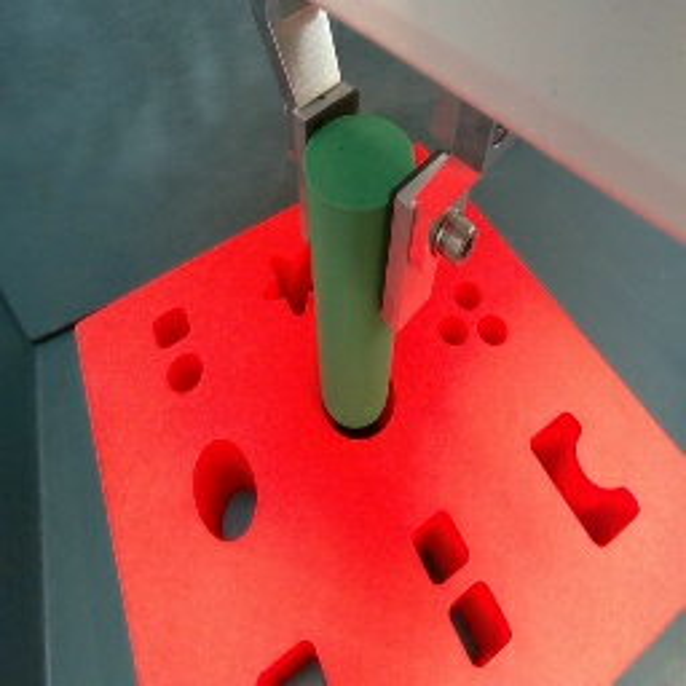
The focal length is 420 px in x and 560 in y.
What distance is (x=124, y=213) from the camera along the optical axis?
28.6 cm

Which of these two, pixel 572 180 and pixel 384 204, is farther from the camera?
pixel 572 180

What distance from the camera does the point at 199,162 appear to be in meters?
0.295

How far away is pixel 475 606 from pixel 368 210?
0.463 ft

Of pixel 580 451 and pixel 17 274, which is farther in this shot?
pixel 17 274

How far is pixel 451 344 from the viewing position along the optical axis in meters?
0.228

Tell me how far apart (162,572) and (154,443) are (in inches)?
1.79

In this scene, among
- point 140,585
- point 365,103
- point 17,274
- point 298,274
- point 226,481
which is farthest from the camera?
point 365,103

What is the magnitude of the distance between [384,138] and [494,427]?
0.116 m

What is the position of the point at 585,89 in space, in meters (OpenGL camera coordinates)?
(0.036, 0.028, -0.061)

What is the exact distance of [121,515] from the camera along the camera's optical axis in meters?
0.181

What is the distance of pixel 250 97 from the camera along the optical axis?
29.8 cm

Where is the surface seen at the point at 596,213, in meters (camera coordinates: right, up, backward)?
(0.201, 0.077, -0.321)

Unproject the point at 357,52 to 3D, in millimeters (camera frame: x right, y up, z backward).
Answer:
(17, 166, -314)

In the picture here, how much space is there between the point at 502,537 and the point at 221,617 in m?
0.115

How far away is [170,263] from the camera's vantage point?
0.300m

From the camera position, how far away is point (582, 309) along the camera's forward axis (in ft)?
0.923

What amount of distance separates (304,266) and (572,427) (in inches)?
6.11

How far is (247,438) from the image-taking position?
0.195m

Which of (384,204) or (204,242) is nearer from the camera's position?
(384,204)

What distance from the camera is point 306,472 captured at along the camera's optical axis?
18.6 cm

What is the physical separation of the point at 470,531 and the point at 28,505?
232 mm

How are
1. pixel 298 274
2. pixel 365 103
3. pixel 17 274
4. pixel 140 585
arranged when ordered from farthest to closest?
pixel 365 103 > pixel 17 274 > pixel 298 274 > pixel 140 585
